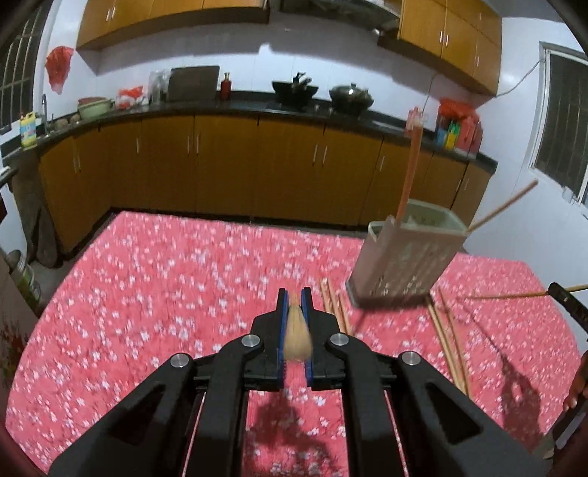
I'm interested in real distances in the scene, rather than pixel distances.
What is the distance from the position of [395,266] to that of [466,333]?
197 millimetres

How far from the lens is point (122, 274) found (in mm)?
269

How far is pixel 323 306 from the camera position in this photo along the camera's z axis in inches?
11.74

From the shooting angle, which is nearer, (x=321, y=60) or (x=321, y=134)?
(x=321, y=134)

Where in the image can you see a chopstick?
[297,332]

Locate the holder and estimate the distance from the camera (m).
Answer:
(407, 256), 0.248 m

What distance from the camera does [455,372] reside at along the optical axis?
21.2 cm

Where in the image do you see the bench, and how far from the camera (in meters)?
(153, 278), 0.281 meters

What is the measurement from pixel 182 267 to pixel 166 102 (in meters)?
1.701

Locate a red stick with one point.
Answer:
(409, 170)

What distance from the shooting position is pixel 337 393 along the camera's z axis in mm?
200

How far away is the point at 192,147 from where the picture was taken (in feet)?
3.930

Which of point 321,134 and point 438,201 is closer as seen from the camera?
point 321,134

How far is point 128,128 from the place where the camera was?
105.2 centimetres

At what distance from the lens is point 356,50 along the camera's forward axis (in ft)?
4.346

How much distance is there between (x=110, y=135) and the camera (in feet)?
3.431

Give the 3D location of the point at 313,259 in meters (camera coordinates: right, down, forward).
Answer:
(0.031, 0.035, 0.371)

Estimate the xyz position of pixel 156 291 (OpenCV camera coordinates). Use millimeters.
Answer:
(-184, 71, 264)

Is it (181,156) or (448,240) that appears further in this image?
(181,156)

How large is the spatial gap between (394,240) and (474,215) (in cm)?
208.4

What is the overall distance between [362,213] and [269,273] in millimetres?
1351
